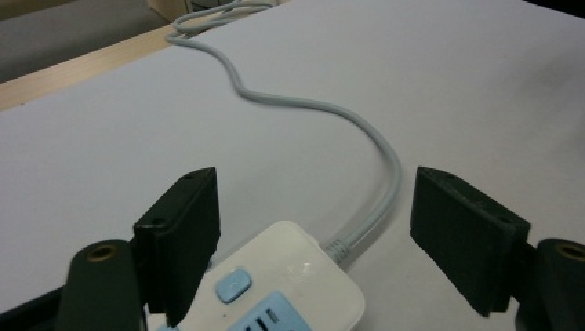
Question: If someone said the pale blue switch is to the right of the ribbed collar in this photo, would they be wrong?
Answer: yes

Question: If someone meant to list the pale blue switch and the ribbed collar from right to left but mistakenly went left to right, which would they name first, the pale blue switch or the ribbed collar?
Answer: the pale blue switch

